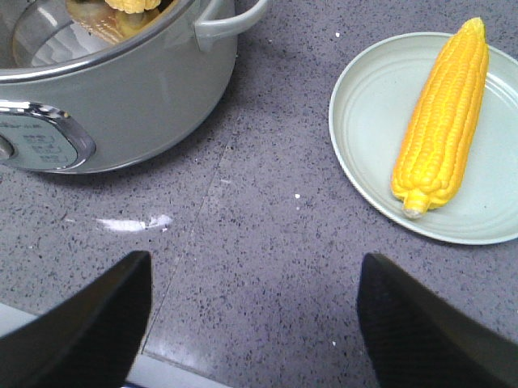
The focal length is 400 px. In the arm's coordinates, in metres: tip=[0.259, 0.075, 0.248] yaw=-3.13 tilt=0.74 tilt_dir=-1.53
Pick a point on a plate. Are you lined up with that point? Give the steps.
Plate: pixel (376, 90)
Spot straight below the gripper: (260, 315)
Error right in the image ≈ 0.104 m
Error up in the image ≈ 0.196 m
Image right, in the arm's axes = (cos(yaw), sin(yaw)) = (cos(-3.13), sin(-3.13)) = (-1.000, -0.012)
Image up, in the arm's axes = (-sin(yaw), cos(yaw)) = (0.012, -1.000)
Move = error right · image right + error up · image up = 0.104 · (-1.000, -0.012) + 0.196 · (0.012, -1.000) = (-0.102, -0.197) m
New position = tip + move = (0.259, 0.075) + (-0.102, -0.197) = (0.157, -0.122) m
Length of the move = √((-0.102)² + (-0.197)²) = 0.222 m
Lined up (within 0.02 m)? 0.222 ≥ 0.02, so no
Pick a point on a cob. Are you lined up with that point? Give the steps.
Cob: pixel (432, 159)
Spot straight below the gripper: (260, 315)
Error right in the image ≈ 0.124 m
Error up in the image ≈ 0.108 m
Image right, in the arm's axes = (cos(yaw), sin(yaw)) = (cos(-3.13), sin(-3.13)) = (-1.000, -0.012)
Image up, in the arm's axes = (-sin(yaw), cos(yaw)) = (0.012, -1.000)
Move = error right · image right + error up · image up = 0.124 · (-1.000, -0.012) + 0.108 · (0.012, -1.000) = (-0.123, -0.109) m
New position = tip + move = (0.259, 0.075) + (-0.123, -0.109) = (0.136, -0.034) m
Length of the move = √((-0.123)² + (-0.109)²) = 0.164 m
Lined up (within 0.02 m)? 0.164 ≥ 0.02, so no
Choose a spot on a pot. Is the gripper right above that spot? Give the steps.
Pot: pixel (91, 104)
Spot straight below the gripper: (260, 315)
Error right in the image ≈ -0.103 m
Error up in the image ≈ 0.114 m
Image right, in the arm's axes = (cos(yaw), sin(yaw)) = (cos(-3.13), sin(-3.13)) = (-1.000, -0.012)
Image up, in the arm's axes = (-sin(yaw), cos(yaw)) = (0.012, -1.000)
Move = error right · image right + error up · image up = -0.103 · (-1.000, -0.012) + 0.114 · (0.012, -1.000) = (0.104, -0.113) m
New position = tip + move = (0.259, 0.075) + (0.104, -0.113) = (0.363, -0.038) m
Length of the move = √(0.104² + (-0.113)²) = 0.154 m
Lined up (within 0.02 m)? 0.154 ≥ 0.02, so no
